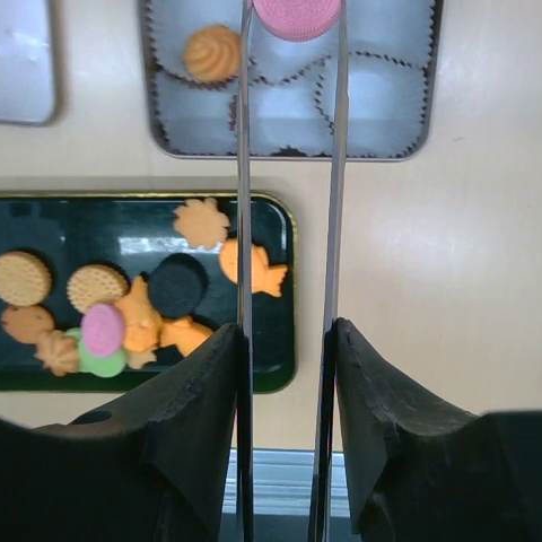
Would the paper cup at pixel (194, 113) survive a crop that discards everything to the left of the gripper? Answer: no
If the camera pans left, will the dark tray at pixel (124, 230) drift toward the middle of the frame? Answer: yes
